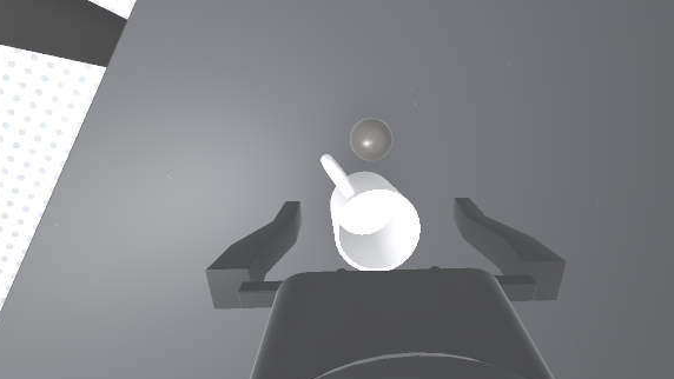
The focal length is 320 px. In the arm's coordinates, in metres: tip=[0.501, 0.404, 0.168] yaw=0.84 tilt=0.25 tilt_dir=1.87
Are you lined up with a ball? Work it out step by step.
Ball: at (371, 139)
Spot straight below the gripper: (349, 166)
Offset right in the picture ≈ 0.016 m
Offset up in the picture ≈ 0.030 m
Picture right, in the arm's axes = (cos(yaw), sin(yaw)) = (cos(0.84), sin(0.84)) = (0.667, 0.745)
Picture up, in the arm's axes = (-sin(yaw), cos(yaw)) = (-0.745, 0.667)
Move = offset right × picture right + offset up × picture up = 0.016 × (0.667, 0.745) + 0.030 × (-0.745, 0.667) = (-0.012, 0.032) m
Goal = tip + move = (0.501, 0.404) + (-0.012, 0.032) = (0.489, 0.436) m
Distance to move = √((-0.012)² + 0.032²) = 0.034 m
Lined up (within 0.02 m)? 0.034 ≥ 0.02, so no
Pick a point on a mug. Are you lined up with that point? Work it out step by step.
Mug: at (370, 219)
Spot straight below the gripper: (349, 166)
Offset right in the picture ≈ 0.020 m
Offset up in the picture ≈ -0.057 m
Picture right, in the arm's axes = (cos(yaw), sin(yaw)) = (cos(0.84), sin(0.84)) = (0.667, 0.745)
Picture up, in the arm's axes = (-sin(yaw), cos(yaw)) = (-0.745, 0.667)
Move = offset right × picture right + offset up × picture up = 0.020 × (0.667, 0.745) + (-0.057) × (-0.745, 0.667) = (0.056, -0.023) m
Goal = tip + move = (0.501, 0.404) + (0.056, -0.023) = (0.557, 0.381) m
Distance to move = √(0.056² + (-0.023)²) = 0.061 m
Lined up (within 0.02 m)? 0.061 ≥ 0.02, so no
